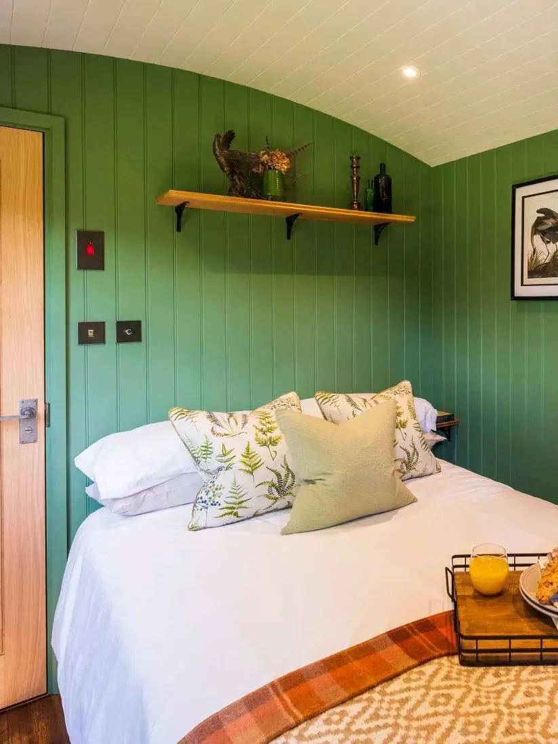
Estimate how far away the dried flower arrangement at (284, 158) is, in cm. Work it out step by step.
Edges: (253, 169), (310, 143)
Physical size ≈ 27.3 cm
Size in pixels = √((310 - 253)² + (169 - 143)²) = 63 px
Focal length ≈ 610 px
Depth = focal length × physical size / size in pixels = 610 × 27.3 / 63 = 264.3 cm
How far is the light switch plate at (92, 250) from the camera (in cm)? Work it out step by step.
Edges: (90, 230), (90, 270)
Physical size ≈ 15.7 cm
Size in pixels = 270 - 230 = 40 px
Depth = focal length × physical size / size in pixels = 610 × 15.7 / 40 = 239.4 cm
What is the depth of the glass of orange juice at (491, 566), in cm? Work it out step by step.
Edges: (489, 543), (489, 596)
Physical size ≈ 12.9 cm
Size in pixels = 596 - 543 = 53 px
Depth = focal length × physical size / size in pixels = 610 × 12.9 / 53 = 148.5 cm
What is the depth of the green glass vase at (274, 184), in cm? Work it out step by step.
Edges: (273, 169), (273, 200)
Physical size ≈ 13.4 cm
Size in pixels = 200 - 169 = 31 px
Depth = focal length × physical size / size in pixels = 610 × 13.4 / 31 = 263.7 cm
